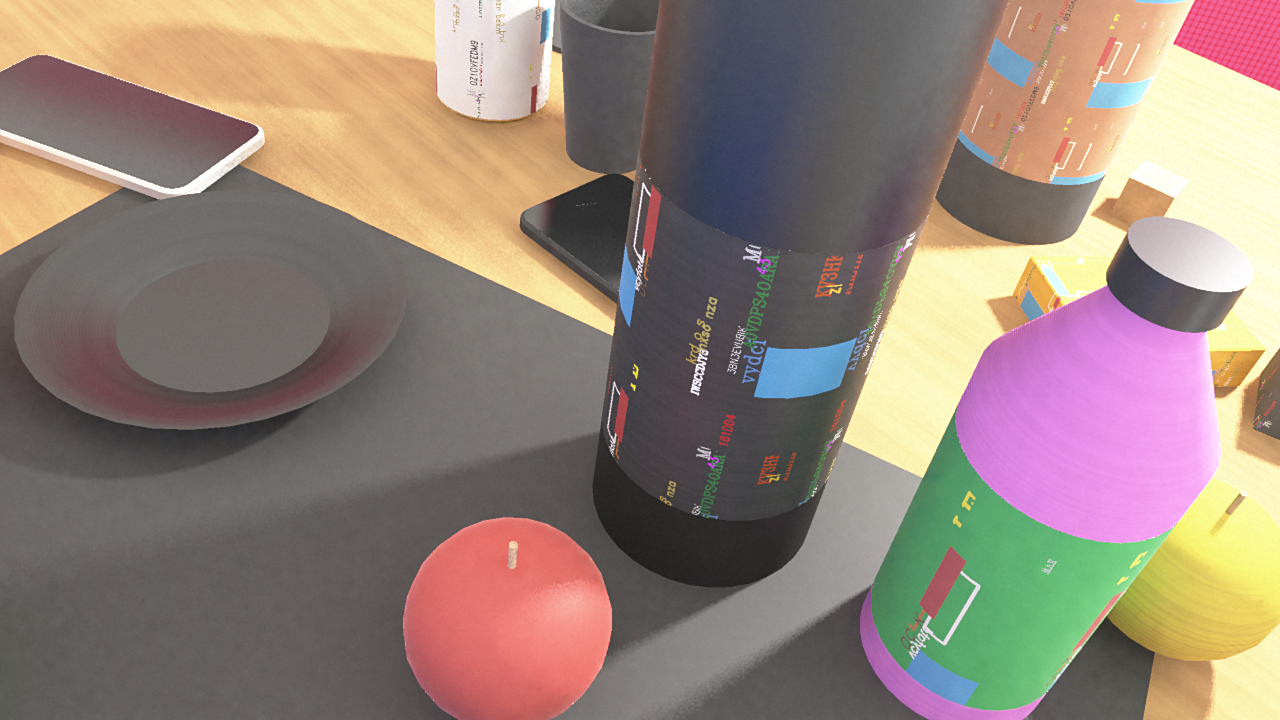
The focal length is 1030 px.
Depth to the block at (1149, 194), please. 58.4 cm.
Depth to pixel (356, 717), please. 32.7 cm.
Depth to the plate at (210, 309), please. 44.8 cm.
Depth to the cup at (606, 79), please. 52.6 cm.
